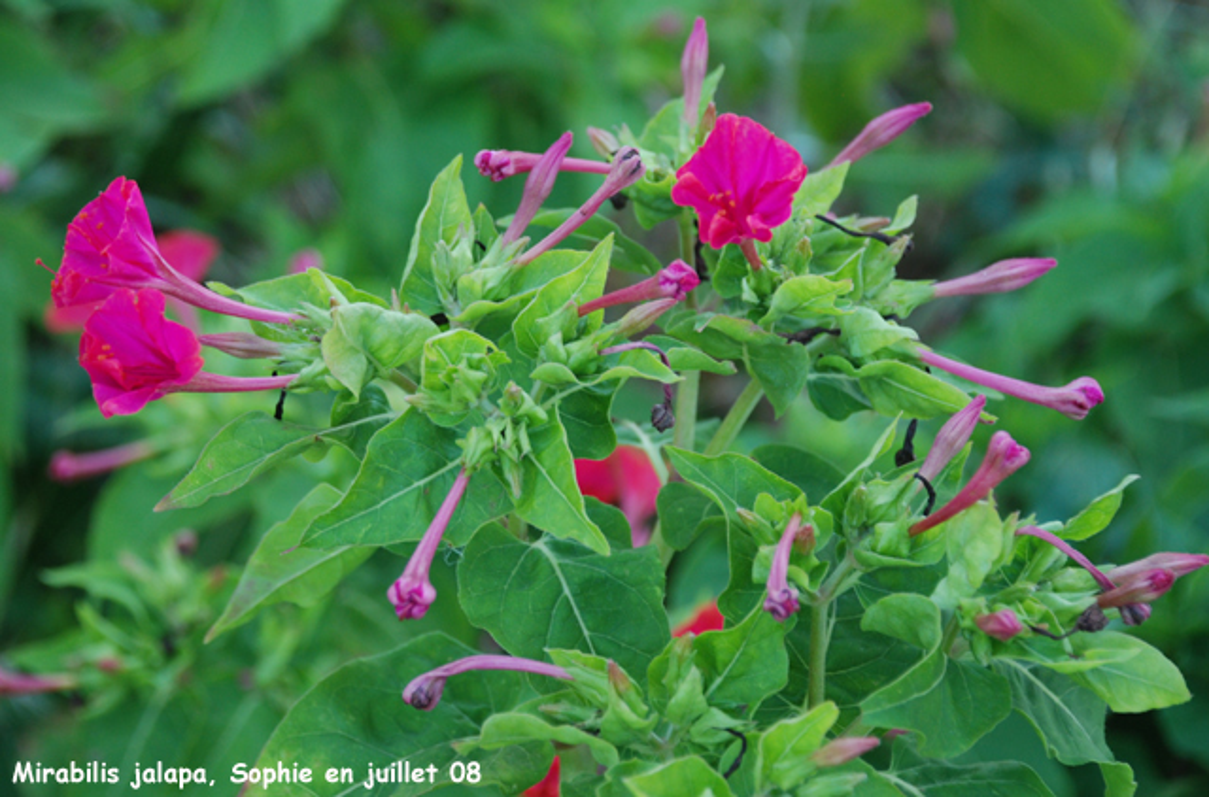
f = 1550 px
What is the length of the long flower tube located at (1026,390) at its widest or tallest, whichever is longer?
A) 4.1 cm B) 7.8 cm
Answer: A
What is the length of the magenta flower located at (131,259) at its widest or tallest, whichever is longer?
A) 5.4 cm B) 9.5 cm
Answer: A
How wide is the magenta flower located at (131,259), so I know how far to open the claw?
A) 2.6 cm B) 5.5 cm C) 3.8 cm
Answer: A
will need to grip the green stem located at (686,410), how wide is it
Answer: 0.5 cm
